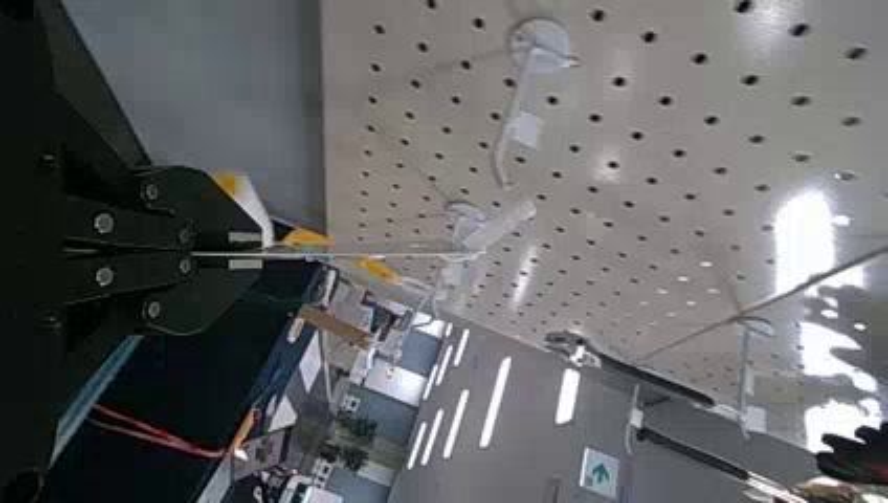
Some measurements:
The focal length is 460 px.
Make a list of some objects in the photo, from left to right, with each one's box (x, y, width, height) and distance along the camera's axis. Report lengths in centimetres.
- yellow plastic object: [214, 174, 27, 23]; 32.5 cm
- white pegboard: [323, 0, 565, 423]; 28.5 cm
- white plastic hook: [492, 19, 88, 172]; 25.4 cm
- white plastic hook: [737, 316, 38, 124]; 40.9 cm

